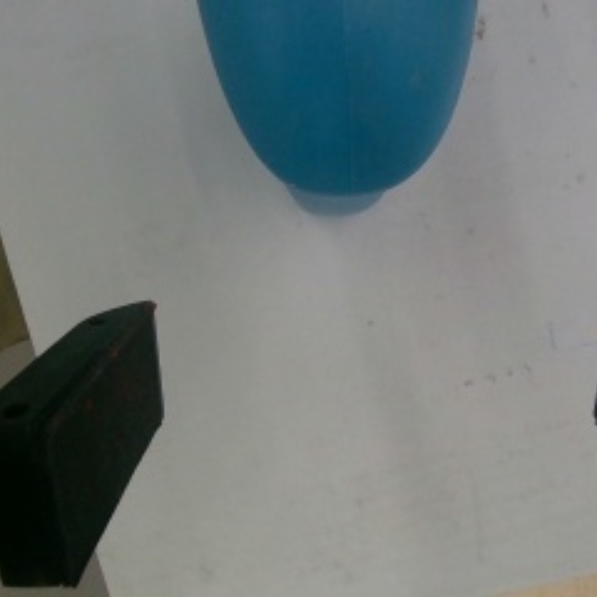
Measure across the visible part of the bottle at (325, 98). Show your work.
Physical size ≈ 4.4 cm
Opposite edges: (227, 98), (456, 98)
Size in pixels = 456 - 227 = 229 px
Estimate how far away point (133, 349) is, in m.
0.086
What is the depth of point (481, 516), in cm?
27.6
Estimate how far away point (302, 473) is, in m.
0.273
